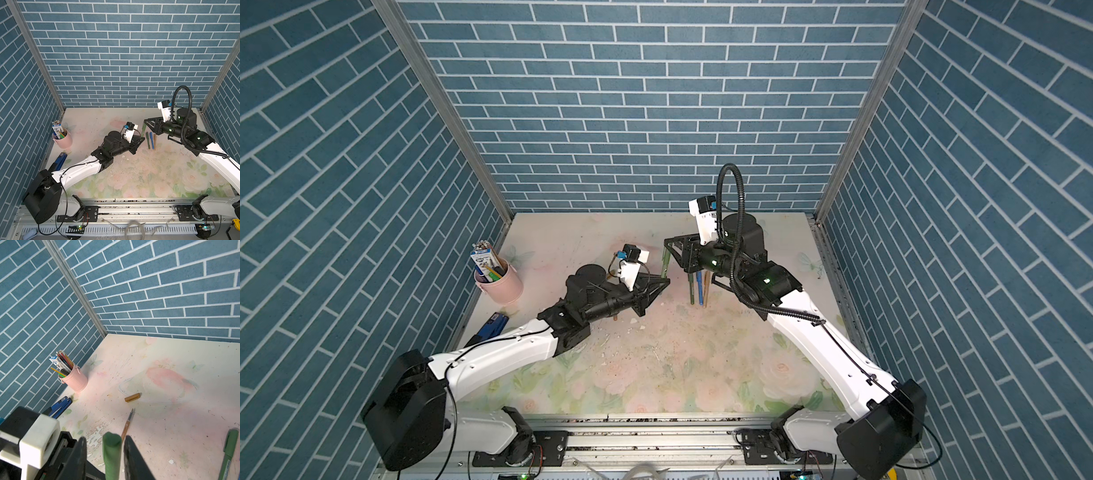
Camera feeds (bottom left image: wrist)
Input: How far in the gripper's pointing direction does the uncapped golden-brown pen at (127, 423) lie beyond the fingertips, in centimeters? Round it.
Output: 26
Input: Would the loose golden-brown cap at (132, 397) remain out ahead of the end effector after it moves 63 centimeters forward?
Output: no
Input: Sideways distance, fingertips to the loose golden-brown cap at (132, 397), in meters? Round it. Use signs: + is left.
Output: -0.11
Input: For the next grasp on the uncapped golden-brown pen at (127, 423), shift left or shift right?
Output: right
